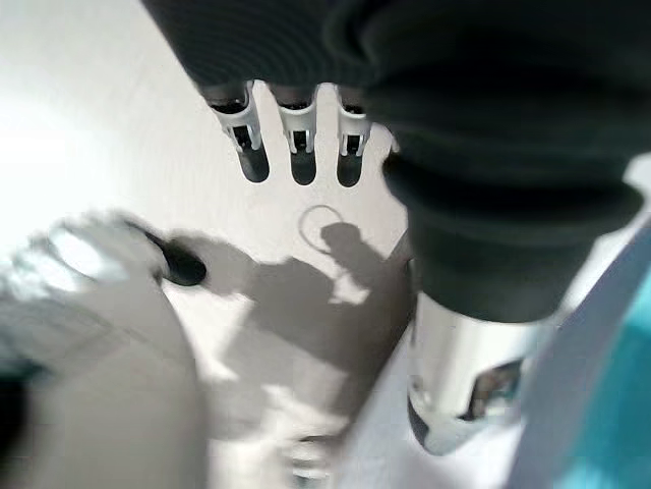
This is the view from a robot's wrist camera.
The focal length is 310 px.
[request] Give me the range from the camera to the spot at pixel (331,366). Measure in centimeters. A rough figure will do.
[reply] 79 cm
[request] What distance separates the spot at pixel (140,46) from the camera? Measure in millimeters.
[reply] 559 mm
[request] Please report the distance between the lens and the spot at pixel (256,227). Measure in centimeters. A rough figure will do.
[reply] 69 cm
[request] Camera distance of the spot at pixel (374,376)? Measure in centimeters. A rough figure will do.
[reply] 84 cm
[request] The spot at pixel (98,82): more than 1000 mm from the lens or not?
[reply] no
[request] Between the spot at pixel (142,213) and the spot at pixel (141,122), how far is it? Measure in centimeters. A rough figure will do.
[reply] 16 cm
